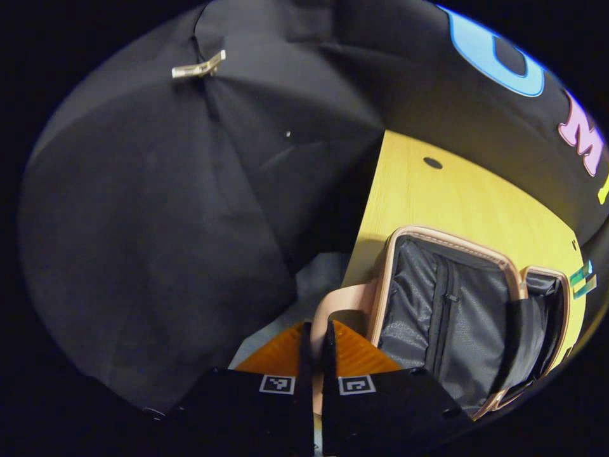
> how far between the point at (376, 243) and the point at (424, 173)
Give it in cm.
25.1 centimetres
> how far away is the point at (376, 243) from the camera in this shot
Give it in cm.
26.3 centimetres
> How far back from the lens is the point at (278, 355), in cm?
8.3 centimetres
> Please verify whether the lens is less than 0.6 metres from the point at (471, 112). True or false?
true
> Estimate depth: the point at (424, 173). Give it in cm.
37.3 centimetres
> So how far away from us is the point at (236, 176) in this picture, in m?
0.316 metres
